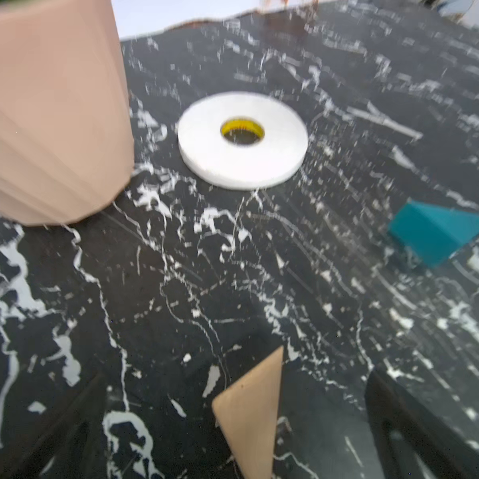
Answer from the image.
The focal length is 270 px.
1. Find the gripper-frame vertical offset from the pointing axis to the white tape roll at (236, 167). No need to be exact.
Move the gripper 3 centimeters up.
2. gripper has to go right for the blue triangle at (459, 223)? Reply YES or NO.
YES
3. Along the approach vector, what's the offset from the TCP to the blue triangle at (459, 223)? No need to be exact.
9 centimeters ahead.
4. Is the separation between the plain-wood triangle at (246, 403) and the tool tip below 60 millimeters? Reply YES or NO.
YES
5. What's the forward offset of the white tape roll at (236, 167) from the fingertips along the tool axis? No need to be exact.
It's 16 centimeters.
